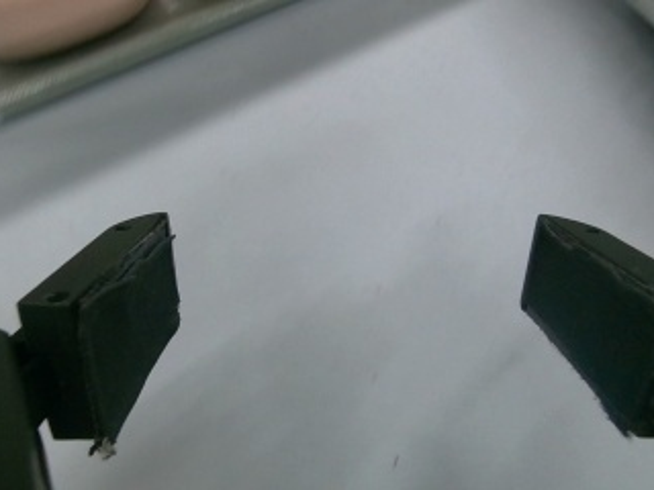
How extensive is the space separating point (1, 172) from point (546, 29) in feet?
0.795

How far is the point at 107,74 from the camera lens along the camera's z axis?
0.181 meters

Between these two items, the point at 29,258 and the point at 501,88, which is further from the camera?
the point at 501,88

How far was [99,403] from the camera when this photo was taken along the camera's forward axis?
2.61 inches

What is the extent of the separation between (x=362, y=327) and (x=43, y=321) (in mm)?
92

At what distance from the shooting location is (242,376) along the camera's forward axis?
0.129 metres

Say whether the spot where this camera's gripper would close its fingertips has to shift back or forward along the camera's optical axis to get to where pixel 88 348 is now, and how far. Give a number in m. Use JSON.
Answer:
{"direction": "back", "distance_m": 0.049}

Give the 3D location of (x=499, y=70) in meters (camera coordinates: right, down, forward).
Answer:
(0.076, -0.077, 0.196)

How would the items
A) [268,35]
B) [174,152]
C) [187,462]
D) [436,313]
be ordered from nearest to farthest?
1. [187,462]
2. [436,313]
3. [174,152]
4. [268,35]

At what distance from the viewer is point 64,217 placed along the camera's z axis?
151 mm

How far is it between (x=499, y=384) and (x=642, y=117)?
0.449ft

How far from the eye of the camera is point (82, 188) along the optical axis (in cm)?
15.7

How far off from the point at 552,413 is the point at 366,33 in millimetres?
171

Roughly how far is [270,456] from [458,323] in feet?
0.225

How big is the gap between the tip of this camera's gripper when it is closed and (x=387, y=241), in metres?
0.042

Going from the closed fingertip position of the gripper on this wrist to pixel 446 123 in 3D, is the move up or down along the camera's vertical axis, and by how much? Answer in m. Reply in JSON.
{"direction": "up", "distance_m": 0.056}

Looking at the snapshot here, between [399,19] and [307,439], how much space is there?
0.616ft

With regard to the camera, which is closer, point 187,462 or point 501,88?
point 187,462

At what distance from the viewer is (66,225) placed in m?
0.149

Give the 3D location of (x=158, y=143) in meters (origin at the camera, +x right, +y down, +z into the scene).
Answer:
(-0.065, -0.039, 0.168)

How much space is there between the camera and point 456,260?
5.92 inches

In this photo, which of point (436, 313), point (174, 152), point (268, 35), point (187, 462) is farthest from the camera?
point (268, 35)

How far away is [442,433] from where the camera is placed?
4.88 inches

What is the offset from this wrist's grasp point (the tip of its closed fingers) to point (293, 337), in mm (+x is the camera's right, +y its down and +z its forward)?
(-19, 22, 22)

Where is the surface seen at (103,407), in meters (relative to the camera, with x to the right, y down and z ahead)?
(-0.034, 0.025, 0.067)

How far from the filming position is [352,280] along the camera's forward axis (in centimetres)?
14.5
